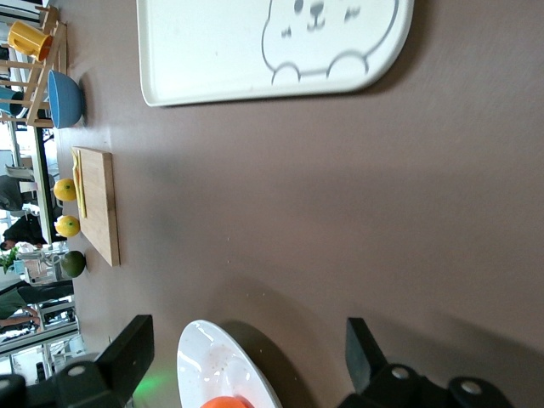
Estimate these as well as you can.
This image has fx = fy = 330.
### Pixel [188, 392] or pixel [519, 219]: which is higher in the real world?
pixel [188, 392]

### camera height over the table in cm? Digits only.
17.5

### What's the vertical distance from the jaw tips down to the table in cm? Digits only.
8.7

